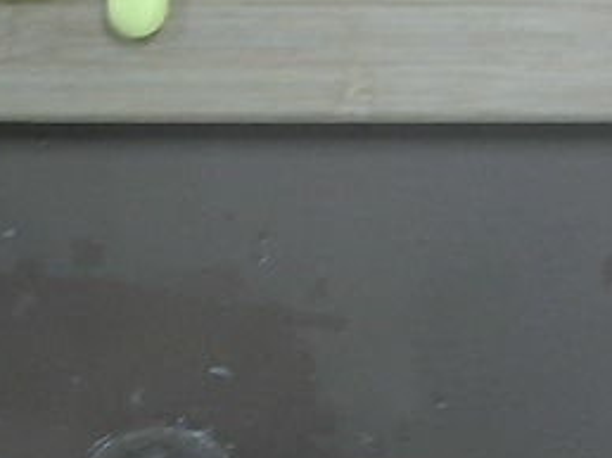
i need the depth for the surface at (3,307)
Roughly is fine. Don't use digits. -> forty-one centimetres
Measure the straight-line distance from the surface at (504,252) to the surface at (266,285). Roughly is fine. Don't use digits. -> nine centimetres
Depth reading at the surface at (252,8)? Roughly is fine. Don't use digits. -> thirty-nine centimetres
